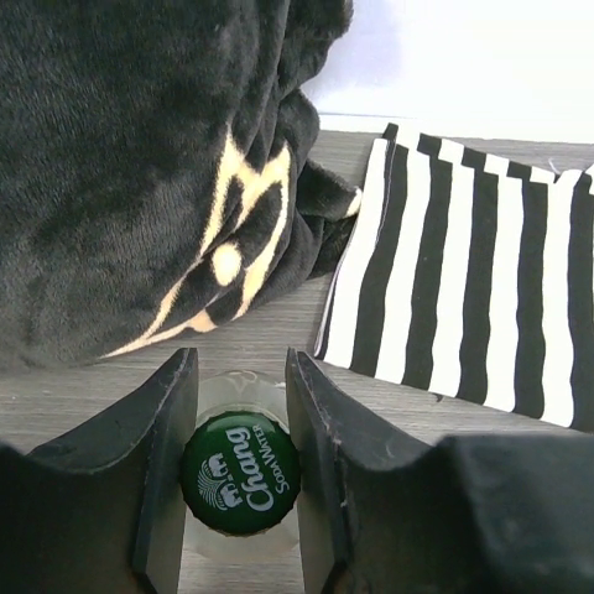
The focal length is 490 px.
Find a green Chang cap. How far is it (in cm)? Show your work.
Pixel: (239, 464)
Edge pixels: (240, 412), (240, 535)
Apparent size = 535 - 412 = 123 px
Actual size ~ 2.5 cm
Depth = focal length * actual size / apparent size = 490 * 2.5 / 123 = 10.0 cm
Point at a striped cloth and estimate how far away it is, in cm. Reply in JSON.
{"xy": [493, 281], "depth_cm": 35.9}
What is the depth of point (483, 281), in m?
0.36
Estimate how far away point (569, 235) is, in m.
0.37
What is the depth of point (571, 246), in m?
0.37
